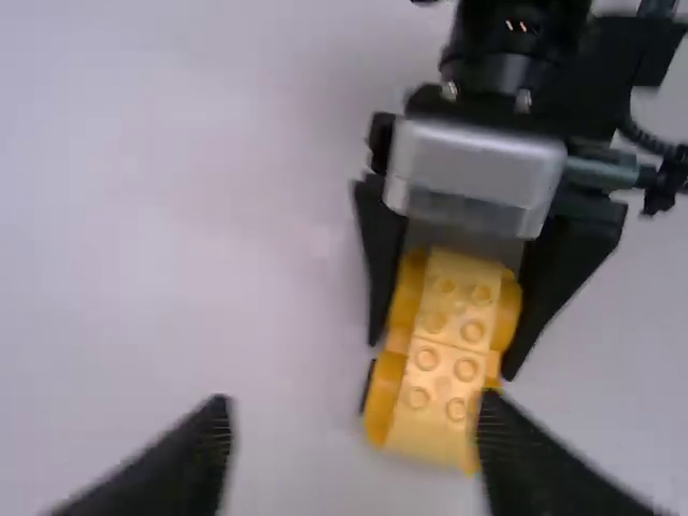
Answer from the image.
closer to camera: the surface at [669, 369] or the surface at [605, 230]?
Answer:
Comparing the surface at [669, 369] with the surface at [605, 230], the nearer to the camera is the surface at [605, 230].
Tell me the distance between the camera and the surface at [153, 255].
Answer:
The distance from the camera to the surface at [153, 255] comes out to 239 mm.
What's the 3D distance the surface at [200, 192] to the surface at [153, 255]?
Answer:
The estimated distance from the surface at [153, 255] to the surface at [200, 192] is 46 mm.
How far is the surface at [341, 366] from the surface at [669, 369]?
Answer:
The actual distance between the surface at [341, 366] and the surface at [669, 369] is close to 161 mm.
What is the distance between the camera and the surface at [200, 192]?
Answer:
The distance between the lens and the surface at [200, 192] is 251 mm.
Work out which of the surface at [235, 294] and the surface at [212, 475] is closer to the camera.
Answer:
In the depth comparison of the surface at [235, 294] and the surface at [212, 475], the closer one is the surface at [212, 475].
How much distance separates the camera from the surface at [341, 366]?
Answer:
The camera sees the surface at [341, 366] at a depth of 211 mm.
